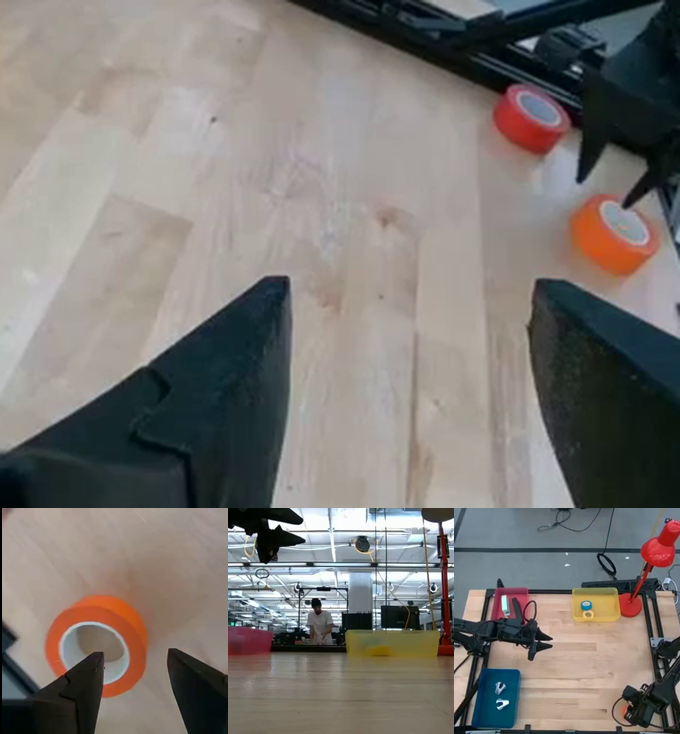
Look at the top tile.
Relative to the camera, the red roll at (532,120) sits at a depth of 596 millimetres.
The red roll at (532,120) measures 63 millimetres across.
